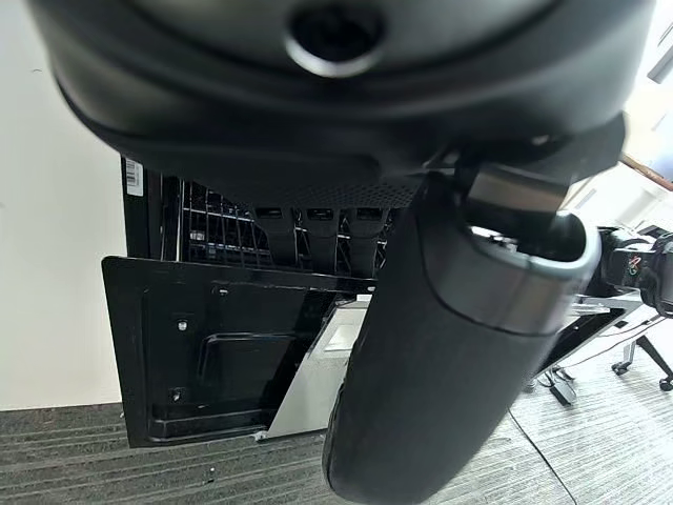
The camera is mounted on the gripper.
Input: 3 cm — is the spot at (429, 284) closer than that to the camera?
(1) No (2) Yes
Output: (1)
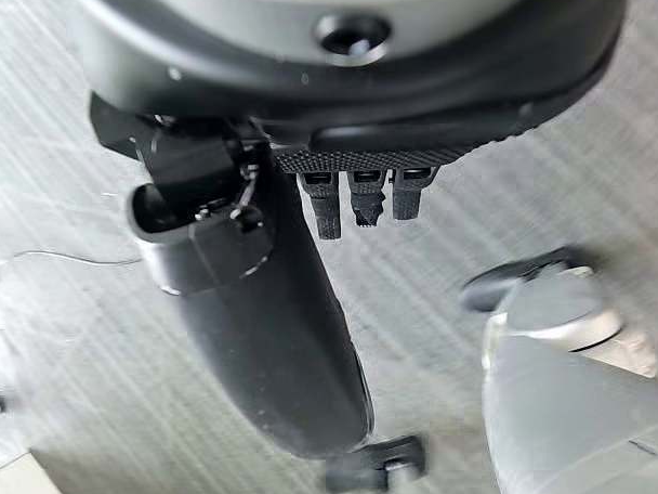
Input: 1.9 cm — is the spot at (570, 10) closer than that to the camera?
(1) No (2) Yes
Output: (1)
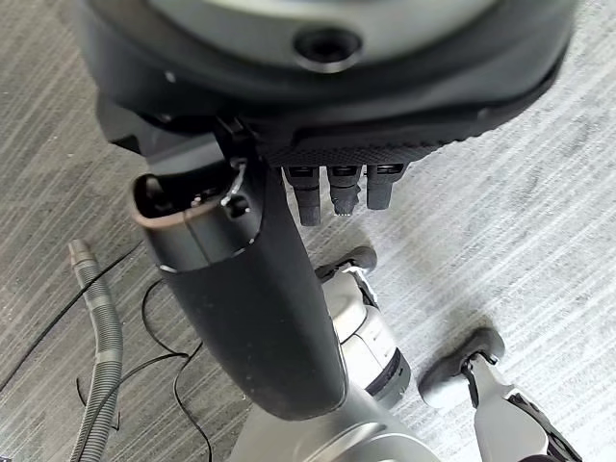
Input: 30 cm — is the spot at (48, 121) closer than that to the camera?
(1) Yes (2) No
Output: (2)
